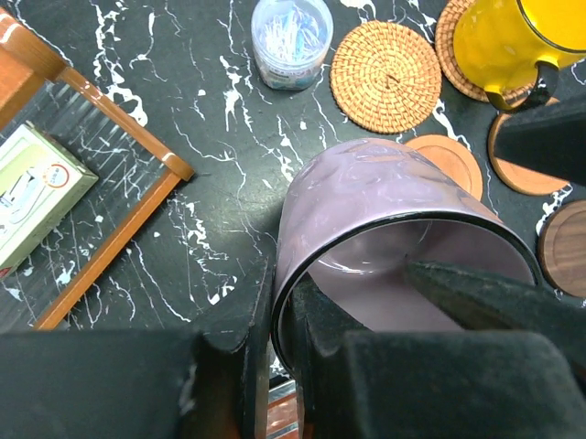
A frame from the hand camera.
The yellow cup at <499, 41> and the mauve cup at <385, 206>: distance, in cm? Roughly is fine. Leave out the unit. 23
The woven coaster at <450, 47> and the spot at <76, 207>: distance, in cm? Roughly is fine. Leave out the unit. 35
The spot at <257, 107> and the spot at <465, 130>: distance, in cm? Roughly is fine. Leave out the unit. 19
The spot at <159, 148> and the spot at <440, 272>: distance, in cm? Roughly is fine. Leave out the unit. 22
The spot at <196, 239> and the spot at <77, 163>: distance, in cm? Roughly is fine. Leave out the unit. 11
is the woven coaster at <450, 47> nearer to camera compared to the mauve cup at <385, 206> Nope
